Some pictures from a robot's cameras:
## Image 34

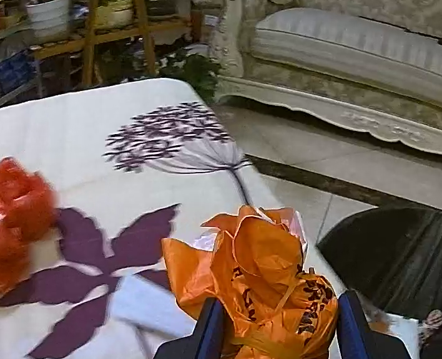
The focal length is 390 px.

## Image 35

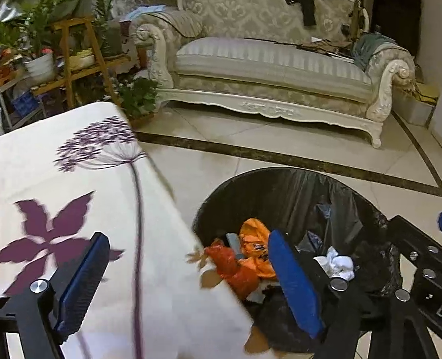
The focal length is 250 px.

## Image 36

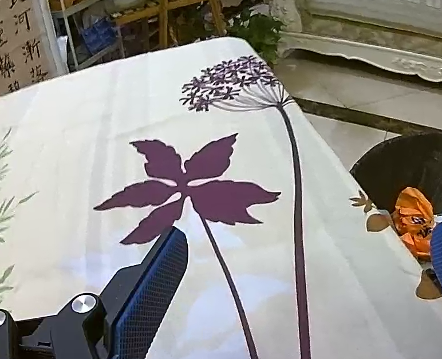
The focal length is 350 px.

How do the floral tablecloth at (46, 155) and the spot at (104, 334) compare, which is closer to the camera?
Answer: spot at (104, 334)
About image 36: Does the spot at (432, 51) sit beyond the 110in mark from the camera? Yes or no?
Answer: No.
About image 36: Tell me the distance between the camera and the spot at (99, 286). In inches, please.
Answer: 8.3
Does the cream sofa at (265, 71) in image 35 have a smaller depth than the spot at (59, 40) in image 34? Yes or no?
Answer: No.
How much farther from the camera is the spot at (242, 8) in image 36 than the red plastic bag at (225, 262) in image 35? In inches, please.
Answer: 85.1
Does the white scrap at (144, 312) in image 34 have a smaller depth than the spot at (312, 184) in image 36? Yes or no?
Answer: Yes.
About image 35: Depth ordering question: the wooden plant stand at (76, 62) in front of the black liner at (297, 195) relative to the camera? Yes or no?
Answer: No.
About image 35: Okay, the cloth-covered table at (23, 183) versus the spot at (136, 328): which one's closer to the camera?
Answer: spot at (136, 328)
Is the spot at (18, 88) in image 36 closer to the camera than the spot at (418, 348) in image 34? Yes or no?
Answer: No.
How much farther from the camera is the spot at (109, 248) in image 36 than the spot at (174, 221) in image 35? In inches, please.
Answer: 1.3
